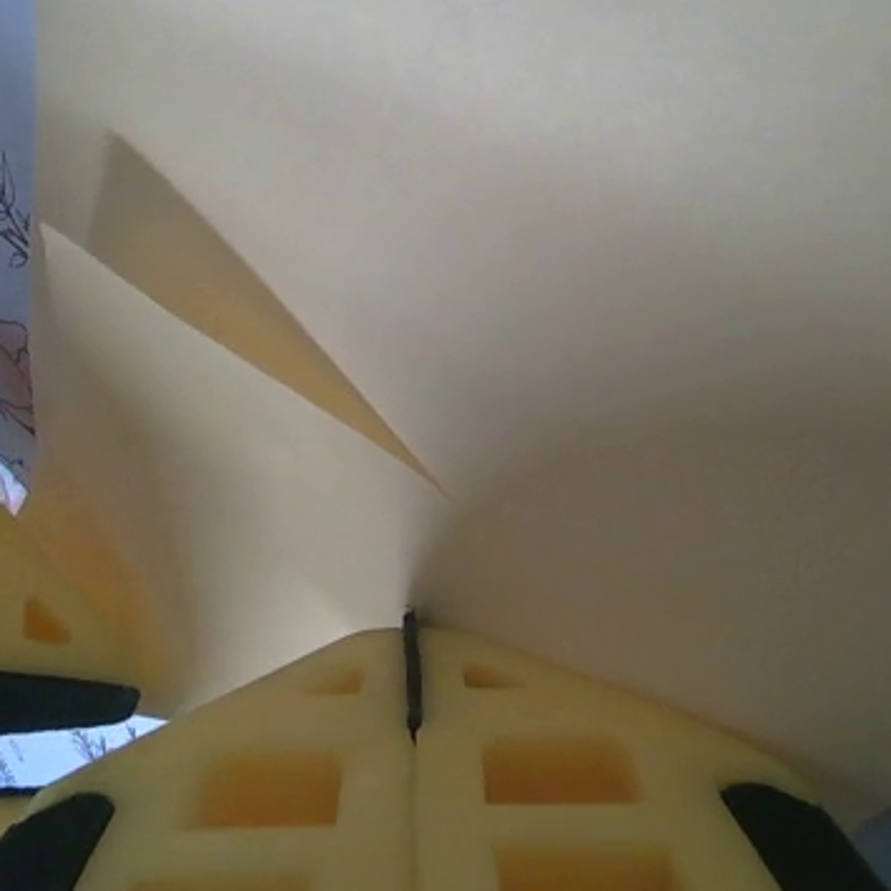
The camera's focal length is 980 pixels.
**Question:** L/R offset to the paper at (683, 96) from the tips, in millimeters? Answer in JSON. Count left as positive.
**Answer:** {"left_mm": -16}

